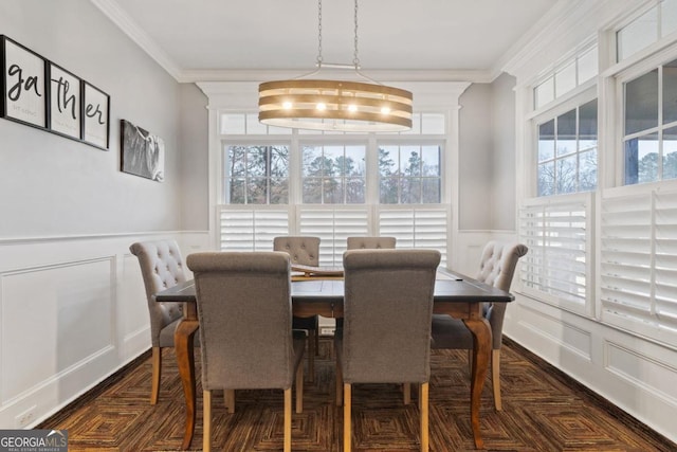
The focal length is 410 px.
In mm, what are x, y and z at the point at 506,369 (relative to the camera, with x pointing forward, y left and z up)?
(3135, -1281, -1099)

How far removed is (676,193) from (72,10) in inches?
142

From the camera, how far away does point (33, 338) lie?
2.24 m

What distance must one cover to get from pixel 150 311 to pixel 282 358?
3.35 feet

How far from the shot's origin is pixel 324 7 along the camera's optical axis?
304 cm

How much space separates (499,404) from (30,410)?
2.64 metres

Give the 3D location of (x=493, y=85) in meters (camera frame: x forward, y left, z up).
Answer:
(4.38, -1.65, 1.50)

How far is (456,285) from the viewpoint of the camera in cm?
236

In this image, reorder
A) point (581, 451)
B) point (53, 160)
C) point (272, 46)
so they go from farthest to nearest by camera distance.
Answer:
point (272, 46), point (53, 160), point (581, 451)

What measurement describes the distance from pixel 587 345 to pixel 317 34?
3130mm

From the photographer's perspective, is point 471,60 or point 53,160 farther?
point 471,60

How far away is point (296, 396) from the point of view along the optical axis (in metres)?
2.45

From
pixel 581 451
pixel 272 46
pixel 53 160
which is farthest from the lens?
pixel 272 46

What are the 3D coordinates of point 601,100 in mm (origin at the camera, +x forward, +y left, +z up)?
(2654, -1701, 814)

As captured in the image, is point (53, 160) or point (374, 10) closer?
point (53, 160)

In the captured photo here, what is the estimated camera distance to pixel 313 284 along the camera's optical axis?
2.42m

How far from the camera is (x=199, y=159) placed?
4.45 metres

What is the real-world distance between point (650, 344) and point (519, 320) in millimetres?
1567

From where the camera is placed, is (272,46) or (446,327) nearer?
(446,327)

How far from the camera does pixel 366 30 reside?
3398 millimetres

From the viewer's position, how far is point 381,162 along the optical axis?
14.8ft

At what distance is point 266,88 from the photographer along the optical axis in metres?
2.45

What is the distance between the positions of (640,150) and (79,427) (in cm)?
355
